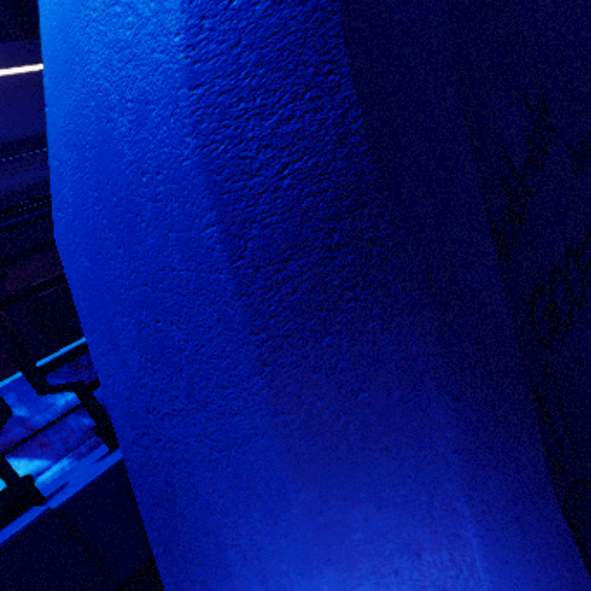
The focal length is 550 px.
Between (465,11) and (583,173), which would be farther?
(583,173)

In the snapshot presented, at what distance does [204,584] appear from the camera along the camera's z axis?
1.82 meters

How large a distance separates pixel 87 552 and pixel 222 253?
6.12 feet

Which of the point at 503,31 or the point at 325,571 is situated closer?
the point at 325,571

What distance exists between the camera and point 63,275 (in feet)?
10.3

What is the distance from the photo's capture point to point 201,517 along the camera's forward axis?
5.79ft

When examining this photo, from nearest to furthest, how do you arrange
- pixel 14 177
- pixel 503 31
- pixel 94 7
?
pixel 94 7
pixel 503 31
pixel 14 177

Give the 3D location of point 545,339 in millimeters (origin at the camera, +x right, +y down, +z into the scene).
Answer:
(1277, 225, 2653)

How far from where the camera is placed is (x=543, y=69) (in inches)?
134

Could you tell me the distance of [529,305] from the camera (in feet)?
8.57

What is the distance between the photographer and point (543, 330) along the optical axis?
8.73ft

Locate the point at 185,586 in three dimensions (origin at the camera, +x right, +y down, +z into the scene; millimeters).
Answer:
(-381, 1035, 1915)

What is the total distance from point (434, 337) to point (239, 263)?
544 millimetres

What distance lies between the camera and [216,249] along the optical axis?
149cm

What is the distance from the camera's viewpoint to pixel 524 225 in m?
2.76

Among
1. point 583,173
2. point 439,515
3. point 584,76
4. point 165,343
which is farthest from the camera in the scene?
point 584,76

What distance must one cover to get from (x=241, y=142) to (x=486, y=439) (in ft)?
3.42

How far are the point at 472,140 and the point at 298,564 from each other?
6.51 feet

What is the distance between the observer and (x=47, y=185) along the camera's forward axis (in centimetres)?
955

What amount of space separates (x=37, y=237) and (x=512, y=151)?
8.38 meters

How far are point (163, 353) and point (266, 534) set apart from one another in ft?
2.07

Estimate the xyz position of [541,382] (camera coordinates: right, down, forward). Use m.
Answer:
(1.21, 0.43, 2.53)

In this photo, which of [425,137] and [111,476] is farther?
[111,476]
